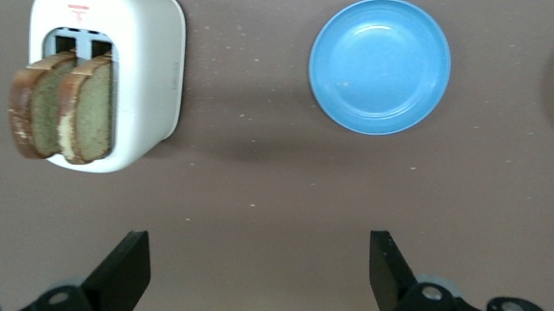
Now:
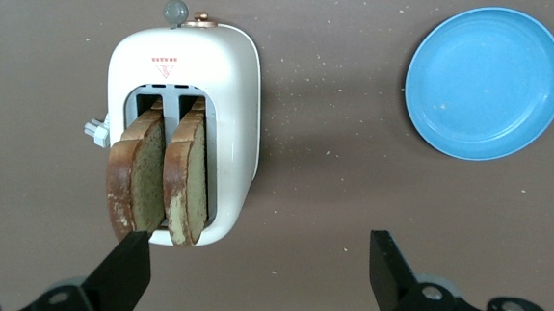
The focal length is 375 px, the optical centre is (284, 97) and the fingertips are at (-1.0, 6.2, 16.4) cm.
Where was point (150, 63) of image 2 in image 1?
[67, 8]
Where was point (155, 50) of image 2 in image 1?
out of view
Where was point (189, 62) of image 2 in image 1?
[99, 11]
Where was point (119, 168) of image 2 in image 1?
[21, 89]
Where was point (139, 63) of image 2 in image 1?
[57, 7]
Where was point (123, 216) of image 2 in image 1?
[21, 129]
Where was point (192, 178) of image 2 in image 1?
[87, 107]
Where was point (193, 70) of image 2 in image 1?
[102, 19]
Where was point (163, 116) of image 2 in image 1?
[76, 56]
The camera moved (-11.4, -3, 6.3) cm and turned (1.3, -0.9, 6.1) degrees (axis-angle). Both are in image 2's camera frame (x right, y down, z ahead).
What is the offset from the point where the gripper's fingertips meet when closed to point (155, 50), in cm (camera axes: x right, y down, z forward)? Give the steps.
Same point in image 1: out of view, so can't triangulate
Depth by eye ≈ 33.9 cm
Right of the camera = (x − centre x) × depth / focal length = (155 − 284) × 33.9 / 375 = -11.7 cm
Down from the camera = (y − centre y) × depth / focal length = (50 − 97) × 33.9 / 375 = -4.2 cm
Offset = (right, down, depth) − fingertips = (-11.7, -4.2, 33.9) − (-1.0, 6.2, 16.4) = (-10.7, -10.4, 17.5) cm
Would closing now pinch that exact spot? no
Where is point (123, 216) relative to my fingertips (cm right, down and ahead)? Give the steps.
Same point in image 1: (21, 129)
Lens distortion: small
Without the rotation = (21, 129) rotated by (-1.3, 0.9, -6.1) degrees = (34, 164)
Shift in x = 34 − 123 = -89 px
Pixels from centre = 34 − 284 = -250 px
Depth = (focal length × move right − pixels from centre × move ahead) / shift = (375 × (-11.4) − (-250) × 6.3) / (-89) = (-4275 − (-1575)) / (-89) = -2700 / (-89) = 30.3 cm
Right of the camera = (x − centre x) × depth / focal length = (123 − 284) × 30.3 / 375 = -13.0 cm
Down from the camera = (y − centre y) × depth / focal length = (216 − 97) × 30.3 / 375 = 9.6 cm
Offset = (right, down, depth) − fingertips = (-13.0, 9.6, 30.3) − (-1.0, 6.2, 16.4) = (-12.0, 3.4, 13.9) cm
Would closing now pinch that exact spot? no
